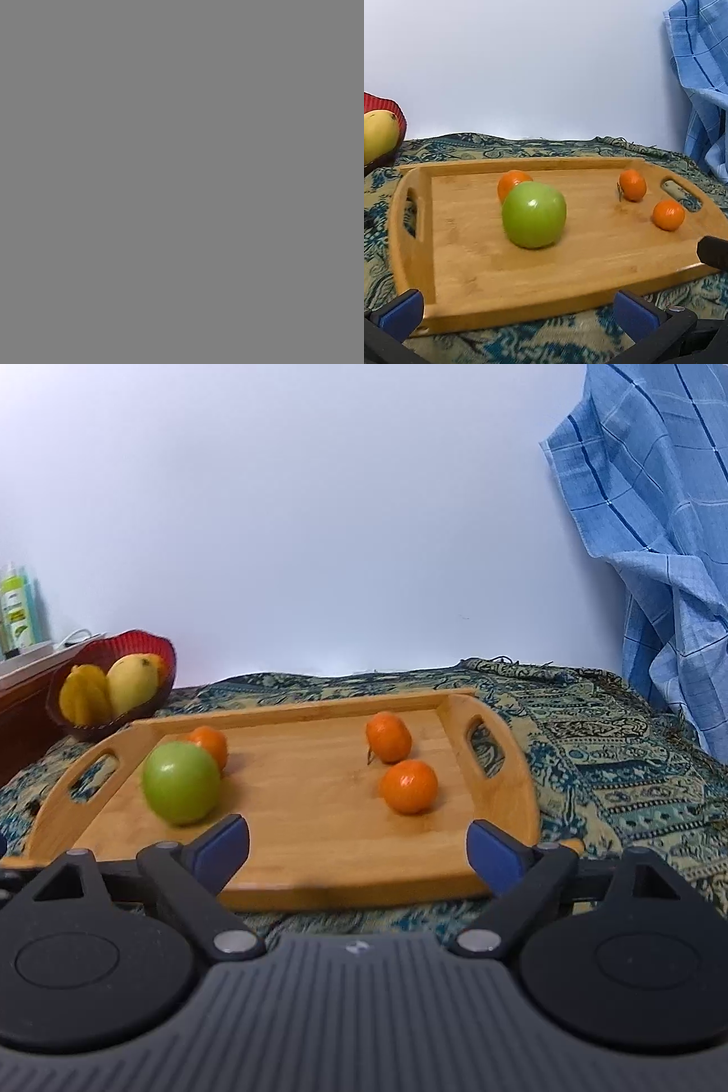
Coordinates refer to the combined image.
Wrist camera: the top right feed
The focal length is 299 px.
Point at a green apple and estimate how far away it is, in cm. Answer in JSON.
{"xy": [534, 214], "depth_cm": 25.4}
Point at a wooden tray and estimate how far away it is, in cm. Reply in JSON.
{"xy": [482, 271], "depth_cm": 24.7}
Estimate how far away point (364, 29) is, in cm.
50.7
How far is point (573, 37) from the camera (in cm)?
61.4
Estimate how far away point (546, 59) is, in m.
0.634
